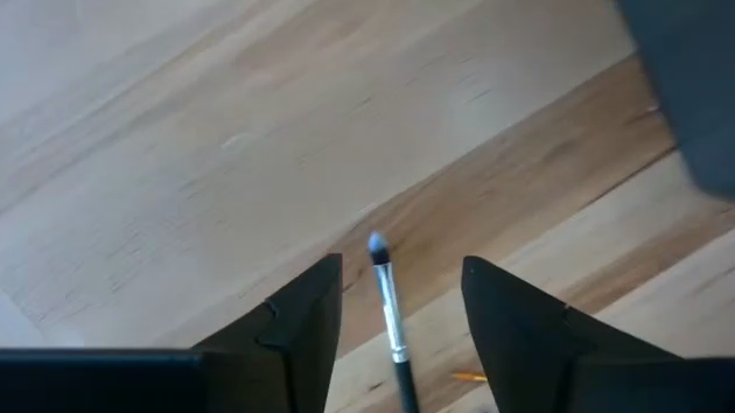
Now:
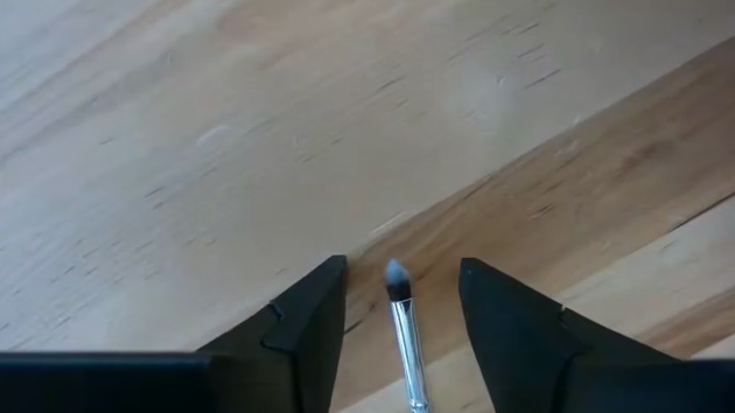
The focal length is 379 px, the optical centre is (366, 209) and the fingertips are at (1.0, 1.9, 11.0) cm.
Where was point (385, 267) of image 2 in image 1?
[369, 239]
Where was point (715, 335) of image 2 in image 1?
[625, 288]
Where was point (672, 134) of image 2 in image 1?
[577, 135]
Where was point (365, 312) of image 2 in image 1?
[355, 276]
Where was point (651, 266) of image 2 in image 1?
[572, 235]
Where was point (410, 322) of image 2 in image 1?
[389, 283]
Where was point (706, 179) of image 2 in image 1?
[605, 167]
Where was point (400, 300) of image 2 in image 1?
[381, 264]
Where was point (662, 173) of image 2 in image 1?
[572, 164]
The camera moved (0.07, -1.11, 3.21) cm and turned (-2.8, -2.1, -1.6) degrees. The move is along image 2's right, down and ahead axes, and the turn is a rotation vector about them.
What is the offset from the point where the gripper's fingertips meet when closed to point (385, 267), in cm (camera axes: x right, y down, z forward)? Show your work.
In image 1: (369, 239)
Lens distortion: small
Corrected for the turn = (369, 239) rotated by (2.8, 2.1, 1.6) degrees = (382, 221)
Disparity in y = 221 − 267 = -46 px
Pixels from centre = 221 − 209 = 12 px
Depth = (focal length × move down − pixels from centre × move ahead) ÷ disparity = (379 × (-1.11) − 12 × 3.21) ÷ (-46) = (-420.69 − 38.52) ÷ (-46) = -459.21 ÷ (-46) = 10.0 cm
Right of the camera = (x − centre x) × depth ÷ focal length = (385 − 366) × 10.0 ÷ 379 = 0.5 cm
Down from the camera = (y − centre y) × depth ÷ focal length = (267 − 209) × 10.0 ÷ 379 = 1.5 cm
Offset = (right, down, depth) − fingertips = (0.5, 1.5, 10.0) − (1.0, 1.9, 11.0) = (-0.5, -0.4, -1.0) cm
Would closing now pinch that exact spot? yes
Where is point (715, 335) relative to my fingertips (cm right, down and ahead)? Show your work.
In image 1: (625, 288)
Lens distortion: small
Corrected for the turn = (625, 288) rotated by (2.8, 2.1, 1.6) degrees = (641, 278)
Disparity in x = 641 − 715 = -74 px
Pixels from centre = 641 − 366 = 275 px
Depth = (focal length × move right − pixels from centre × move ahead) ÷ disparity = (379 × 0.07 − 275 × 3.21) ÷ (-74) = (26.53 − 882.75) ÷ (-74) = -856.22 ÷ (-74) = 11.6 cm
Right of the camera = (x − centre x) × depth ÷ focal length = (715 − 366) × 11.6 ÷ 379 = 10.7 cm
Down from the camera = (y − centre y) × depth ÷ focal length = (335 − 209) × 11.6 ÷ 379 = 3.9 cm
Offset = (right, down, depth) − fingertips = (10.7, 3.9, 11.6) − (1.0, 1.9, 11.0) = (9.7, 2.0, 0.6) cm
Would closing now pinch that exact spot? no
